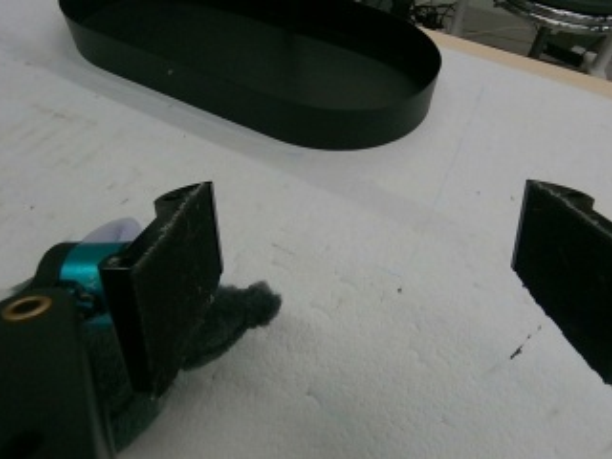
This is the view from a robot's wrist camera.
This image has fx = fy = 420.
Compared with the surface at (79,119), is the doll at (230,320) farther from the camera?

Nope

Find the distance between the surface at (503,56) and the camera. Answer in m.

0.394 m

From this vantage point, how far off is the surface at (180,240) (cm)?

9.2 cm

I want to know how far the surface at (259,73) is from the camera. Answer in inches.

12.4 in

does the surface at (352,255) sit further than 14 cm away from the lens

Yep

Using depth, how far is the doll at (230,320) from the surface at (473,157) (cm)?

19.4 cm

